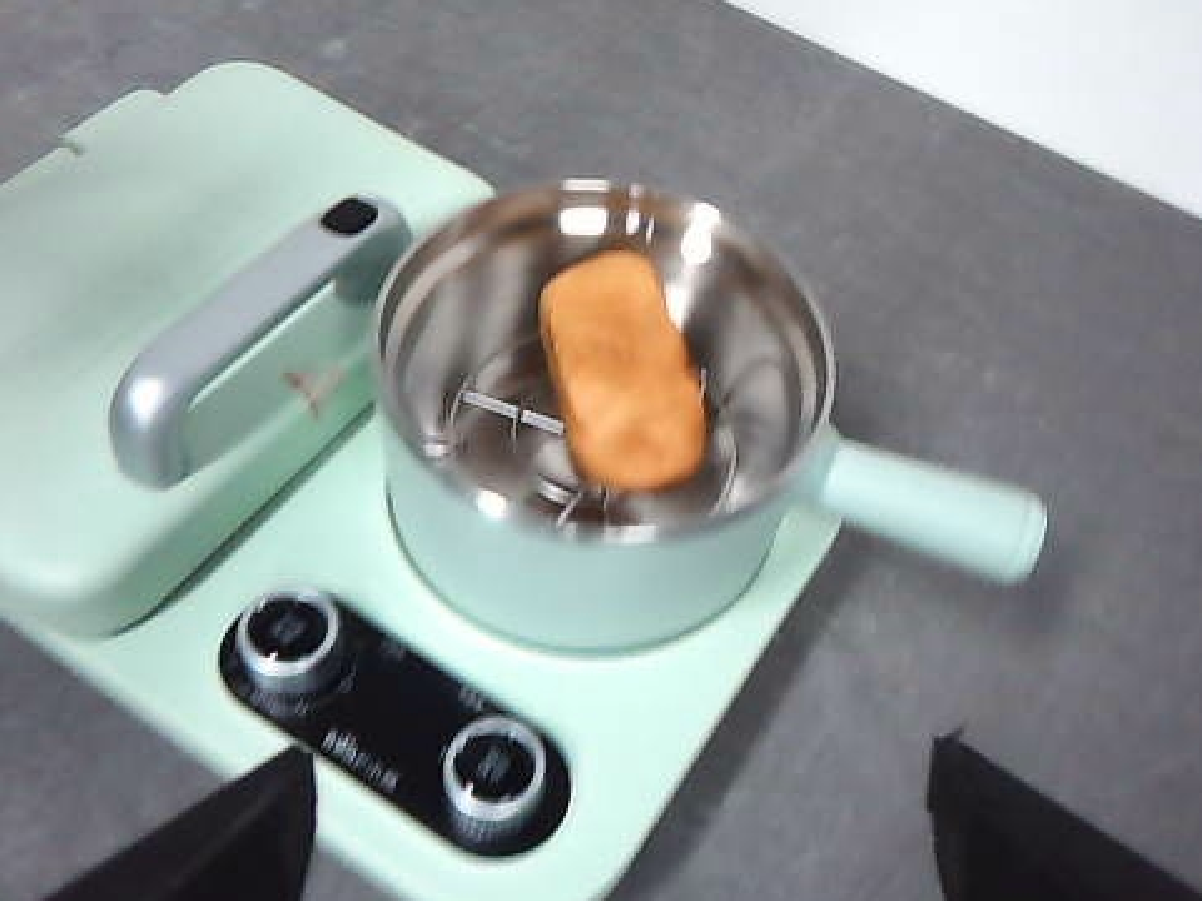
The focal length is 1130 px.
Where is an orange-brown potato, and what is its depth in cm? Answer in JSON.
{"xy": [622, 369], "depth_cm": 37.3}
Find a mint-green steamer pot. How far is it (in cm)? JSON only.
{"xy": [552, 574], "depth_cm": 35.9}
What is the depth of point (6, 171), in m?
0.58
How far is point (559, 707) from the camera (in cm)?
39.5
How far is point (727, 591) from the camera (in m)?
0.41
